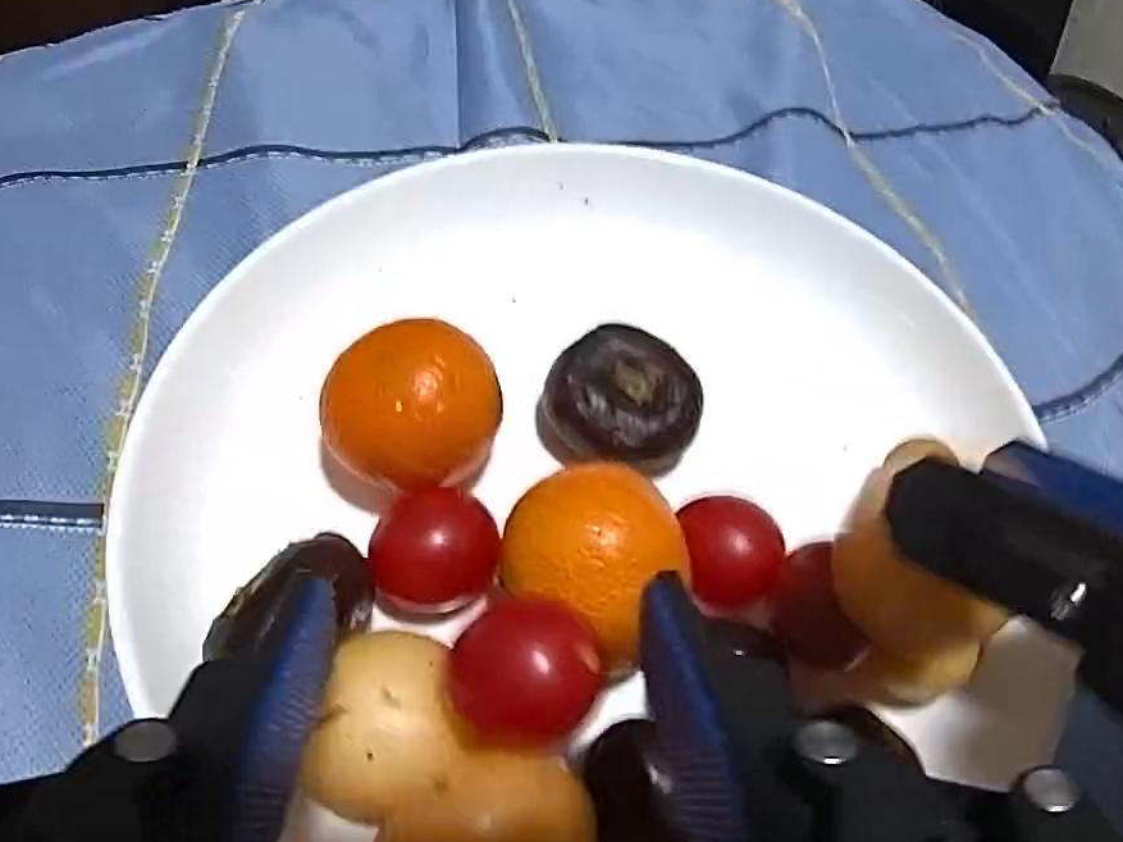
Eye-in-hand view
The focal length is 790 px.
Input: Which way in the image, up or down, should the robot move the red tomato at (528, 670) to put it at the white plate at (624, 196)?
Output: up
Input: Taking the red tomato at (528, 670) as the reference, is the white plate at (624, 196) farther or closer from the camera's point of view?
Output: farther
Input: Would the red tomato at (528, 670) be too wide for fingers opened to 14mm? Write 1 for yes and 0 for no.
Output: 1
